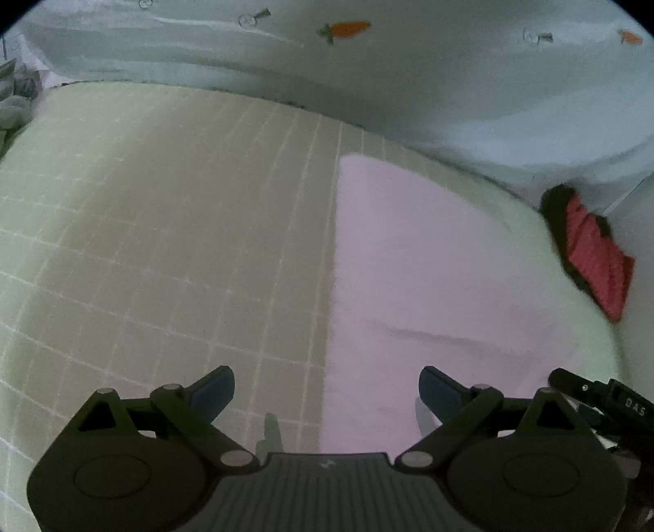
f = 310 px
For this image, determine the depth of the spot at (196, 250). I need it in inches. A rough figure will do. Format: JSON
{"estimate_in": 10}
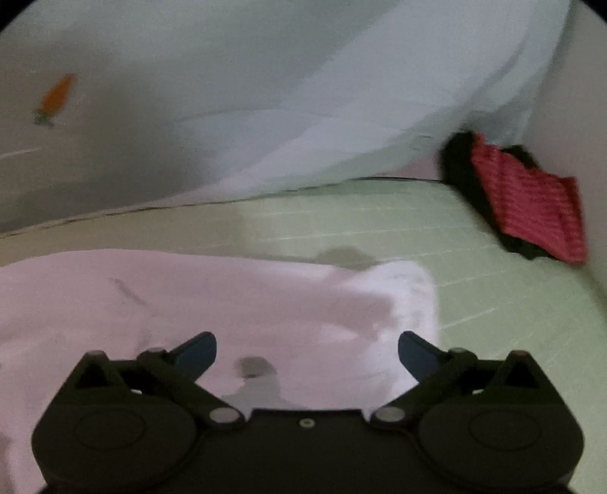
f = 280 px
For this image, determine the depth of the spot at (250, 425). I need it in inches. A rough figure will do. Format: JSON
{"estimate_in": 2}
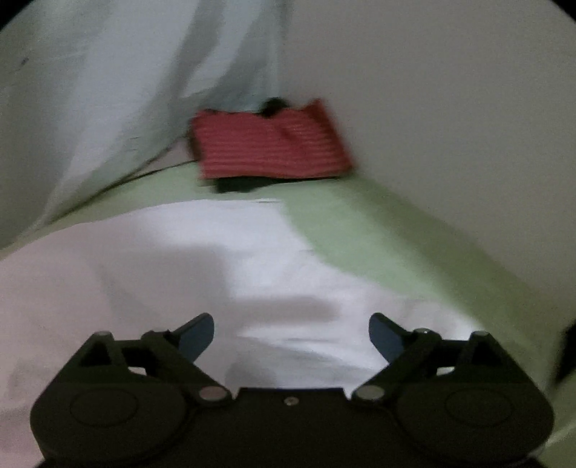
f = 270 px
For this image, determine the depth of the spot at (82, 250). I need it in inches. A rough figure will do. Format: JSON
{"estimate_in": 11}
